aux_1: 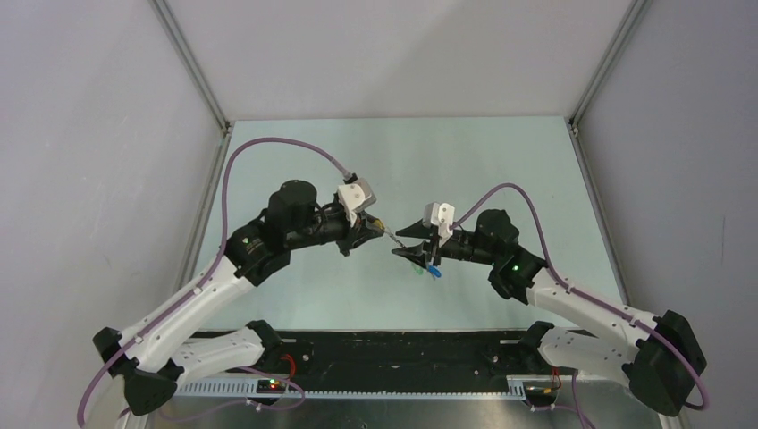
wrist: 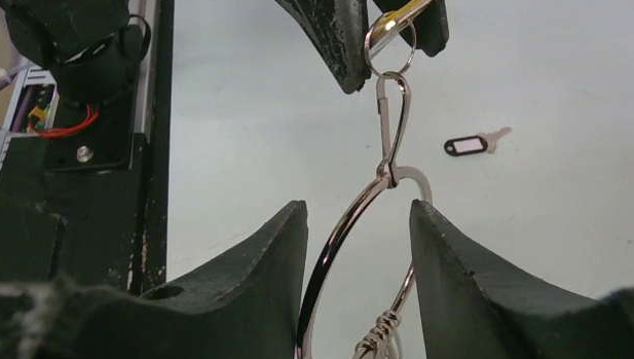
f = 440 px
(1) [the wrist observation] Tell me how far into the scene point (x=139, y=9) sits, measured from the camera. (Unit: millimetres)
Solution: 548 millimeters
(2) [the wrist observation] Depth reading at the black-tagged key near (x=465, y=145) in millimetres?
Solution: 458 millimeters
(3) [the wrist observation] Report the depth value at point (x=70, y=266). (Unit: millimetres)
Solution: 374 millimeters
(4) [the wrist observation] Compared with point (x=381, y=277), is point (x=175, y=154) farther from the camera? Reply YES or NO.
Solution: YES
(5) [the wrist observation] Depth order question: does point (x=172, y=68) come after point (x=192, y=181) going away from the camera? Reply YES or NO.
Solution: YES
